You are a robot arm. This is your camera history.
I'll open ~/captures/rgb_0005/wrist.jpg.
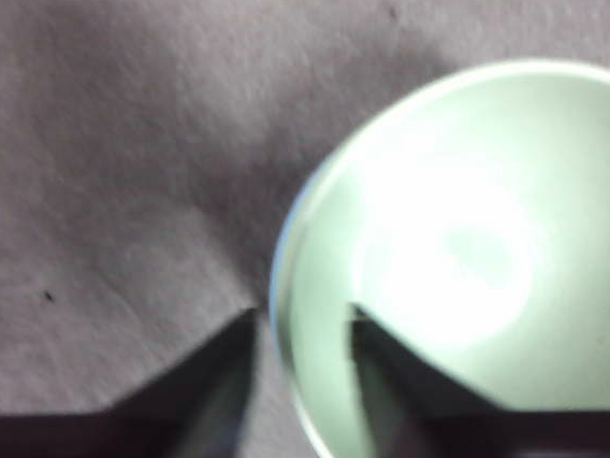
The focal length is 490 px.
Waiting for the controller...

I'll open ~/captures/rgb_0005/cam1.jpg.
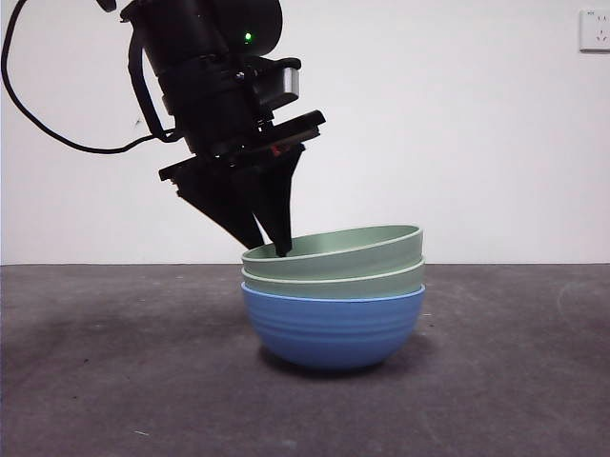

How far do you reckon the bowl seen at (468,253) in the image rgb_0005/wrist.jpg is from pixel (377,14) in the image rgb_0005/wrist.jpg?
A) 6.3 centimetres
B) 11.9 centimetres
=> B
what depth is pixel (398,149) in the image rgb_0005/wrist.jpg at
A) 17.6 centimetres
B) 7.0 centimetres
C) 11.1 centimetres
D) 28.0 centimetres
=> A
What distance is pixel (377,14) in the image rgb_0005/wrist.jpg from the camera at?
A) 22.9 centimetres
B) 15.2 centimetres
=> A
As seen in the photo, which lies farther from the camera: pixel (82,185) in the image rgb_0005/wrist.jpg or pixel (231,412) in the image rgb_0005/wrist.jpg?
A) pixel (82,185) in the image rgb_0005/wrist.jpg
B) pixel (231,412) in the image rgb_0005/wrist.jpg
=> A
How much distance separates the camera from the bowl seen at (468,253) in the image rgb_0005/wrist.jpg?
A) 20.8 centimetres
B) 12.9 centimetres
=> A
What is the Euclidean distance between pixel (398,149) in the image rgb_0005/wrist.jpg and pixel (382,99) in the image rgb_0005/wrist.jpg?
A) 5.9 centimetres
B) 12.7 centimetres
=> A
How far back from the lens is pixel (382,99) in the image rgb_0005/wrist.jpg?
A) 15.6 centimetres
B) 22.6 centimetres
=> B
